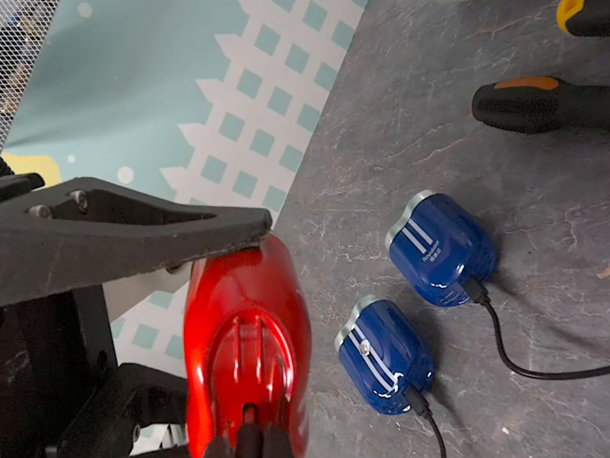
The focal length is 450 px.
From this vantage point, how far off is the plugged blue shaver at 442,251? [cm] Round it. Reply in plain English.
The plugged blue shaver at 442,251 is at a depth of 28 cm.
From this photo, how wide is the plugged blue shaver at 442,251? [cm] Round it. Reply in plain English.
The width of the plugged blue shaver at 442,251 is 6 cm.
